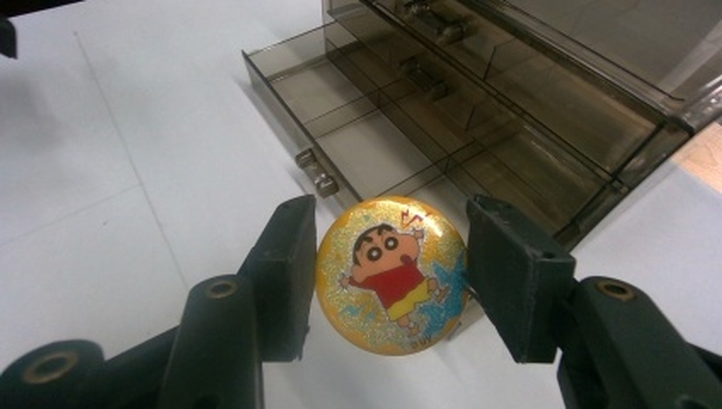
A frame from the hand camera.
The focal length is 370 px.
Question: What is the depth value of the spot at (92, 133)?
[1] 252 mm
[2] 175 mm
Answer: 1

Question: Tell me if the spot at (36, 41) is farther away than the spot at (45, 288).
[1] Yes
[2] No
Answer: 1

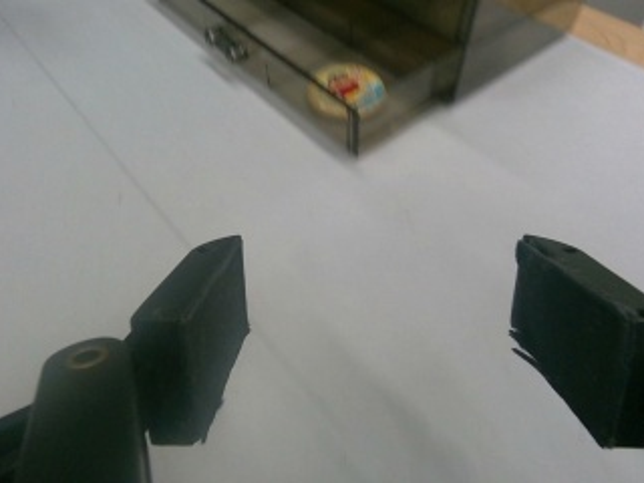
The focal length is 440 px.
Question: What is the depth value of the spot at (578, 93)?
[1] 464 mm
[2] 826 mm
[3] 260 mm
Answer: 3

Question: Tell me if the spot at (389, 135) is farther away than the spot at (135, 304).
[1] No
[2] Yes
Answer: 2

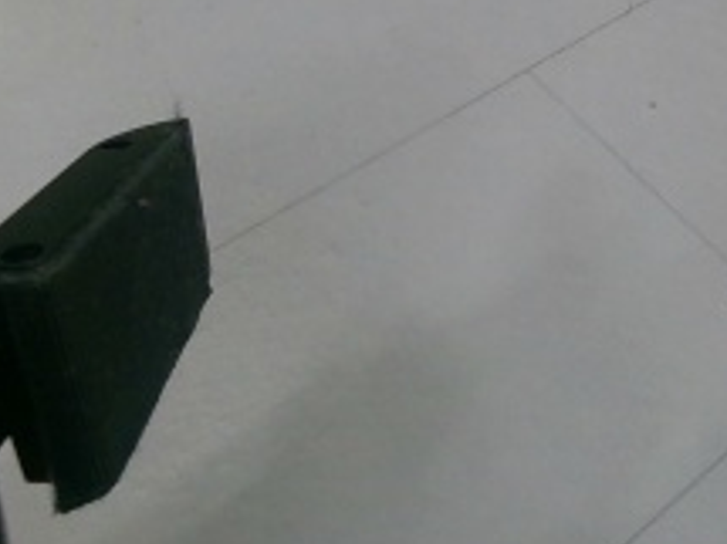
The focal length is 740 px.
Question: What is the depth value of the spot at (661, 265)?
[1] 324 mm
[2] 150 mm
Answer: 2

